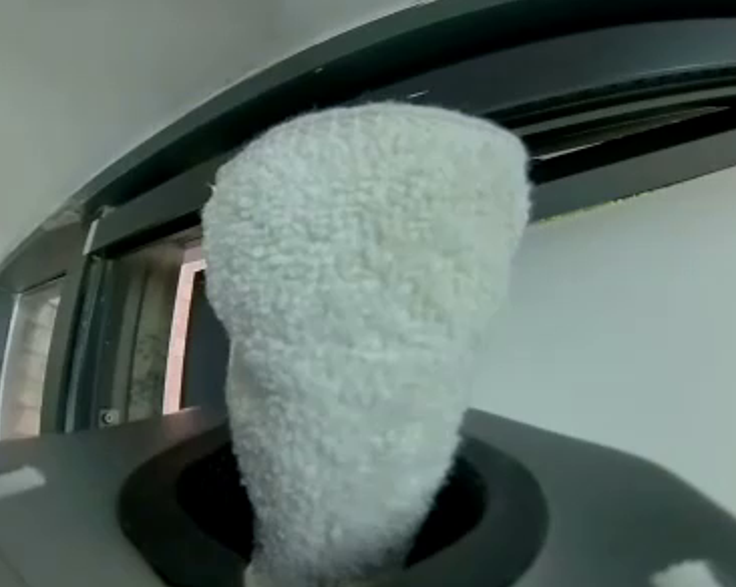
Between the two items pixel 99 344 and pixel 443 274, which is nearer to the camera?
pixel 443 274

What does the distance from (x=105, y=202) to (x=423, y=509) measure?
31.5cm

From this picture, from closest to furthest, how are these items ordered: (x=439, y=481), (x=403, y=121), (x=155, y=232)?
(x=403, y=121), (x=439, y=481), (x=155, y=232)

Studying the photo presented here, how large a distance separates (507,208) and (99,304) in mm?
285

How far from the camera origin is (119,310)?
8.21 inches

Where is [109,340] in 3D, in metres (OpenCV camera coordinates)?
(-0.211, 0.046, 0.204)

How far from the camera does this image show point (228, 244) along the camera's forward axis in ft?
0.196

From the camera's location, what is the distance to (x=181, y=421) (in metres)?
0.074

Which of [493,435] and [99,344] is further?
[99,344]

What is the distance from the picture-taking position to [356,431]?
62 mm

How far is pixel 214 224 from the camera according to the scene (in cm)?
6.1

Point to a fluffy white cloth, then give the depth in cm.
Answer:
[354, 344], 6.0 cm

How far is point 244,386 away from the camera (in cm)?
6.5

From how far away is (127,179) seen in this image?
0.192 metres

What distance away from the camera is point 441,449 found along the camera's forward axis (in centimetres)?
6.9

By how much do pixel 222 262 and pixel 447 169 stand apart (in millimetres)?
50

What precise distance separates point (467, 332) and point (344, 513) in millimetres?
50

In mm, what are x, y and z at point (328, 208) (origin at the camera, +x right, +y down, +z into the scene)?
(-7, -16, 56)
